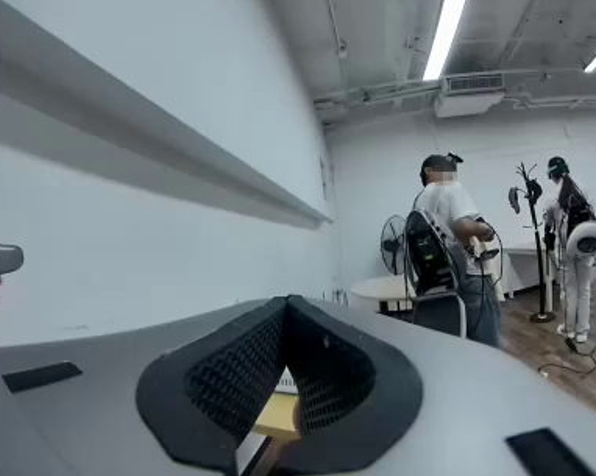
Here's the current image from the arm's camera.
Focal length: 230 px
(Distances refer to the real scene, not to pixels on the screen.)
Any idea how far the point at (192, 225) is from the point at (359, 289)? Roughly is fine. Answer: 1.6 m
Could you estimate how far the point at (359, 289) is from the camera? Roughly is fine. Answer: 2.0 m
Estimate how far from the lens the point at (364, 47) is. Roughly is fine. Answer: 2.0 m
which is deeper the point at (323, 295) or the point at (308, 238) Answer: The point at (323, 295)
